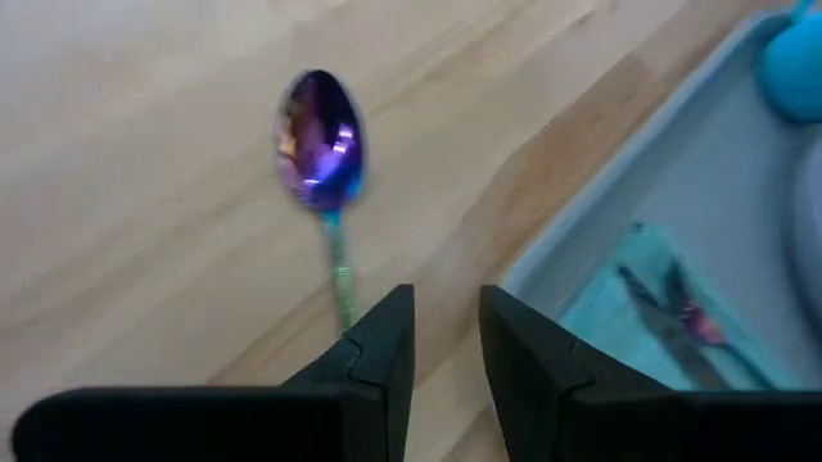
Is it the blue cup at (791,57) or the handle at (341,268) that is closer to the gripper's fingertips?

handle

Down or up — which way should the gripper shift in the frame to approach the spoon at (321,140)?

up

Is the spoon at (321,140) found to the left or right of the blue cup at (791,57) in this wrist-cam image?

left

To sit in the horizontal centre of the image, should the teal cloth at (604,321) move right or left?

left

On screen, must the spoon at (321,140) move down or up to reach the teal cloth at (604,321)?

down

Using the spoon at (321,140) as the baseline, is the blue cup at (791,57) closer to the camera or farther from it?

farther

